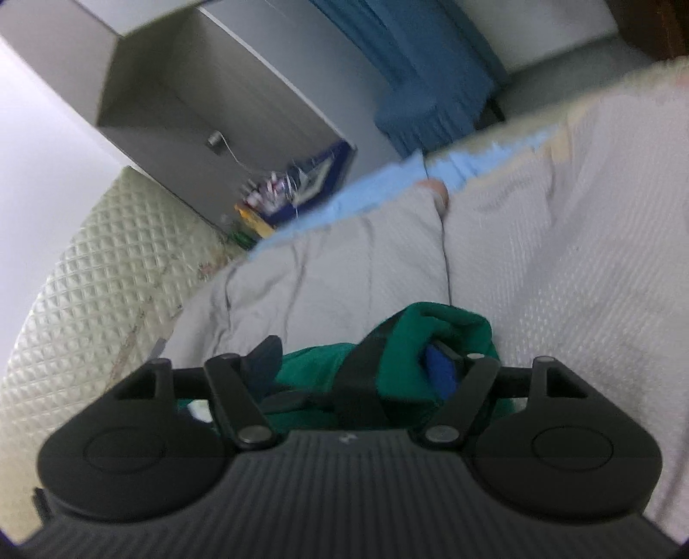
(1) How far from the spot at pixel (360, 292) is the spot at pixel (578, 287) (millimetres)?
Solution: 269 mm
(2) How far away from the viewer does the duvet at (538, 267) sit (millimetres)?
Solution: 214 mm
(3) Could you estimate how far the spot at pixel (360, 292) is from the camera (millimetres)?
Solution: 406 mm
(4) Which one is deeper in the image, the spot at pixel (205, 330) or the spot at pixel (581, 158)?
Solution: the spot at pixel (205, 330)
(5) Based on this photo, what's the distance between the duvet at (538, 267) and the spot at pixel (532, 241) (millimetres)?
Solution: 29 mm
